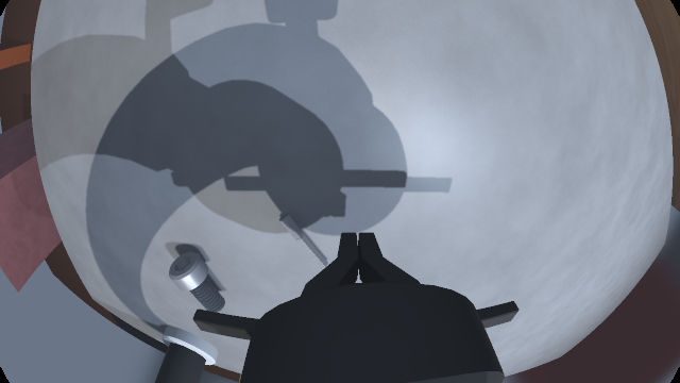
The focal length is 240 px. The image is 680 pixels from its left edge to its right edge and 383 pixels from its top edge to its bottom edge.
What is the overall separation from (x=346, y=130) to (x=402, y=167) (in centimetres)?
3.7

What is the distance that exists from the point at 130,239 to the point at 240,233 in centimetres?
13.2

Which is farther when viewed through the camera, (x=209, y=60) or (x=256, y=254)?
(x=256, y=254)

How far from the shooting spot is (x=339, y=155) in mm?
125

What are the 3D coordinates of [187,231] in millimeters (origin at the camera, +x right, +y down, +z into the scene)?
(-114, 30, 151)

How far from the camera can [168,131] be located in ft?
0.38

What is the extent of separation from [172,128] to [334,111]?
9.7 centimetres

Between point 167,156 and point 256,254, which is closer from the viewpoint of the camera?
point 167,156

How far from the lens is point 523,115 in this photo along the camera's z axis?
110 mm

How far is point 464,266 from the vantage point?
0.17 m

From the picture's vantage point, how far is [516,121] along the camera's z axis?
0.367 ft

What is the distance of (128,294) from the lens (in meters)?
0.21

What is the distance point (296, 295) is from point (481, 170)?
167mm

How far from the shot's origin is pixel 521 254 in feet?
0.55

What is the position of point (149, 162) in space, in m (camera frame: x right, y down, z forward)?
(-0.129, -0.020, 0.124)

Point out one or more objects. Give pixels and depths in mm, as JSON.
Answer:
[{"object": "bolt", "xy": [193, 279], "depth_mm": 141}]

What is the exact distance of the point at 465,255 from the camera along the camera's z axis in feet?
0.54

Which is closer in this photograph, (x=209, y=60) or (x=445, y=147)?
(x=209, y=60)
